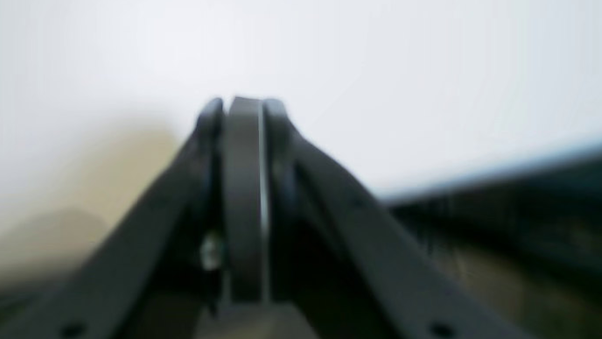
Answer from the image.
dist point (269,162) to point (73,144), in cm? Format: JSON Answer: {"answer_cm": 7.9}
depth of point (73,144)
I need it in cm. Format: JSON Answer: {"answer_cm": 14.1}
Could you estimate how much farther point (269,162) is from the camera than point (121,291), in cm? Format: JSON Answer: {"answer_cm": 3.2}
